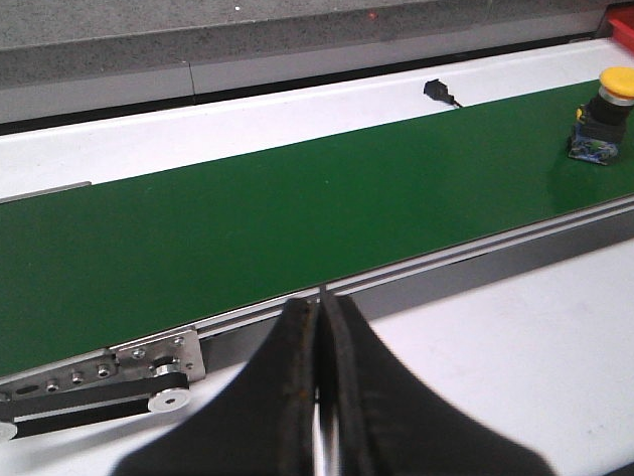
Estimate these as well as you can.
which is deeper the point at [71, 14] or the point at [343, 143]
Of the point at [71, 14] and the point at [343, 143], the one sitting further away is the point at [71, 14].

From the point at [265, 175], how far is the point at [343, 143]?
The point at [265, 175] and the point at [343, 143] are 8.0cm apart.

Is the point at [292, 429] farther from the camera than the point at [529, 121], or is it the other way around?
Of the pair the point at [292, 429] and the point at [529, 121], the one farther out is the point at [529, 121].

